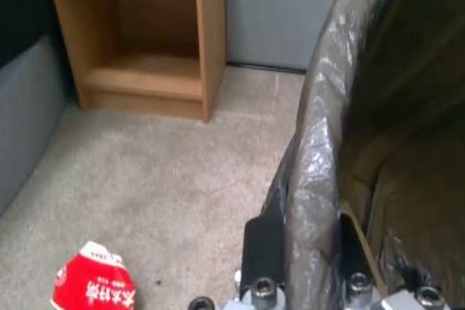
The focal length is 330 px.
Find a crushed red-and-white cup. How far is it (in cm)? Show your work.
Position in the image: (94, 287)
Endpoints: (59, 271), (134, 301)
Size in the image = √((134 - 59)² + (301 - 271)²) = 81 px
Actual size ≈ 15.0 cm
Distance = focal length · actual size / size in the image = 330 · 15.0 / 81 = 61.1 cm
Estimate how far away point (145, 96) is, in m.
0.98
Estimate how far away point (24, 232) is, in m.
0.70
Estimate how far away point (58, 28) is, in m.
0.92
